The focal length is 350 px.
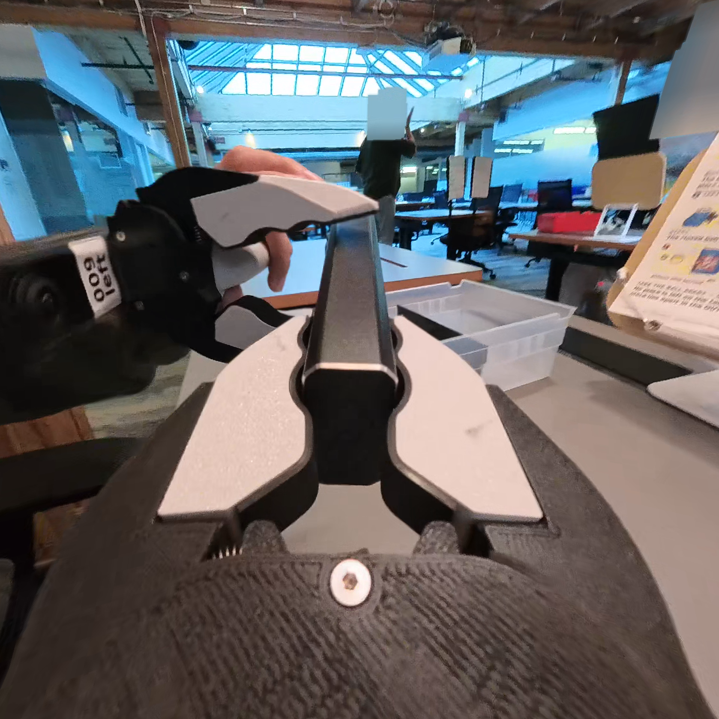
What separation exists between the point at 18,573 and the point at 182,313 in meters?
0.43

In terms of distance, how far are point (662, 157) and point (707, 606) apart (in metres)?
1.93

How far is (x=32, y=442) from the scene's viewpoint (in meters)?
0.69

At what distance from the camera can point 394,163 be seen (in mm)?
2745

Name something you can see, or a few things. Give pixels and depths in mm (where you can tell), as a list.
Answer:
- stand [696, 264]: 365 mm
- hub [349, 278]: 121 mm
- clear plastic bin [518, 331]
- person [384, 171]: 2774 mm
- grey table [651, 486]: 319 mm
- black chair [28, 486]: 351 mm

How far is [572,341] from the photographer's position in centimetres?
61.0

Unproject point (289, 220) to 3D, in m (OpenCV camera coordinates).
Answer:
(-0.033, -0.067, 0.157)

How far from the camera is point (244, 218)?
162 mm

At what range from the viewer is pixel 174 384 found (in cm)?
199.2

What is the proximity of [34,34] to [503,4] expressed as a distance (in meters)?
5.80

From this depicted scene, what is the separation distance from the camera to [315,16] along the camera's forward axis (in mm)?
4071

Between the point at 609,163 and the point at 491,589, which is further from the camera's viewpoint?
the point at 609,163

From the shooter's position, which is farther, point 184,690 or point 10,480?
point 10,480

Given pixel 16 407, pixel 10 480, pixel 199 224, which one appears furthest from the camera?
pixel 10 480

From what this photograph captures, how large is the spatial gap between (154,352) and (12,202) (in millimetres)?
5553

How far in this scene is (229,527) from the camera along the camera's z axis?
0.06 m

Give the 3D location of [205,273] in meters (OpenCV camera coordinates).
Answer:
(-0.088, -0.050, 0.191)

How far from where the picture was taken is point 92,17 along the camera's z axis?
359.5cm
